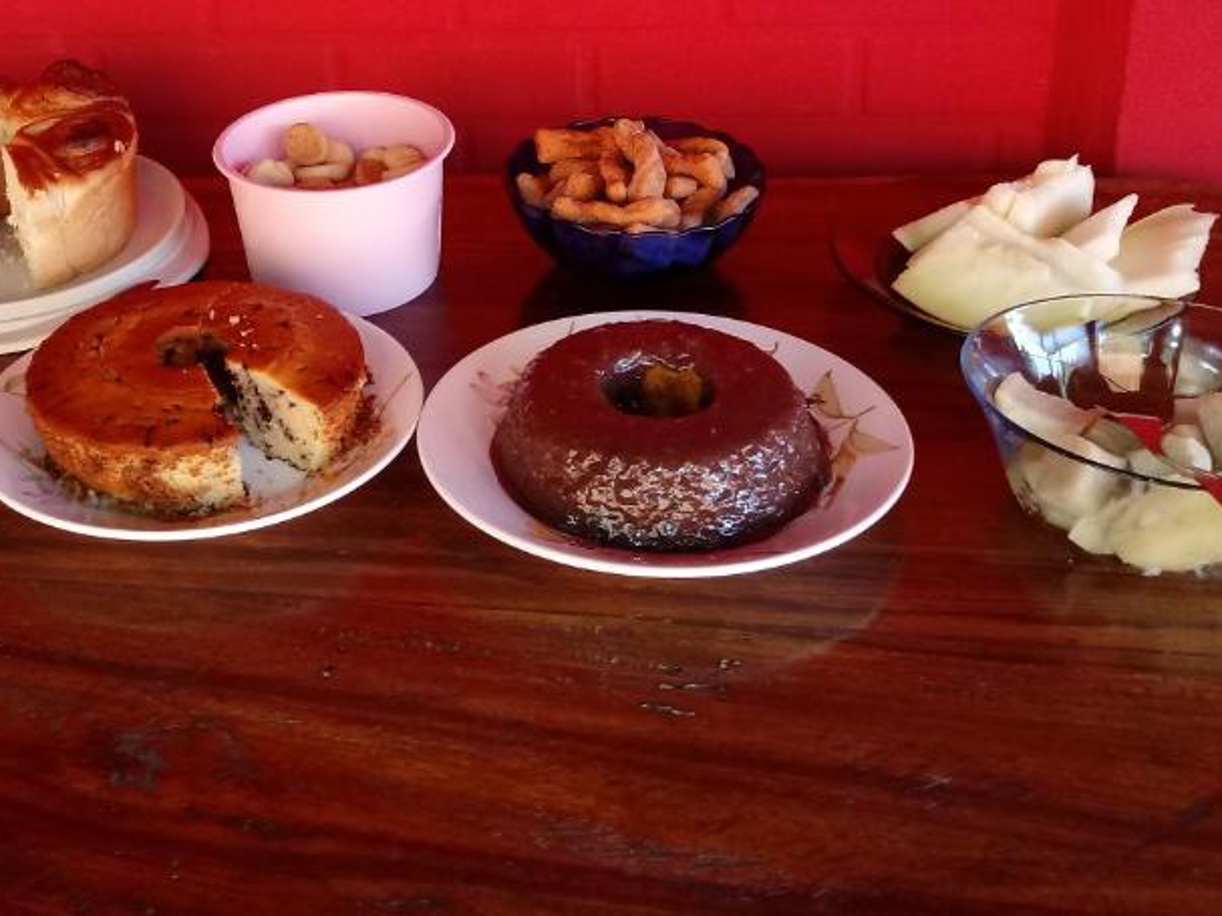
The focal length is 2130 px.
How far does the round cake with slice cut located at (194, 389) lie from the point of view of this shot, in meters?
1.390 m
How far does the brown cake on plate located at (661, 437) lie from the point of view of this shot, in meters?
1.302 m
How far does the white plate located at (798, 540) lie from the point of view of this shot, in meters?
1.289 m
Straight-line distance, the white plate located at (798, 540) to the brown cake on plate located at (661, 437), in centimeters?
10.3 cm
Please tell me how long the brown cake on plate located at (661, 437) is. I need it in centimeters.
20.2 cm
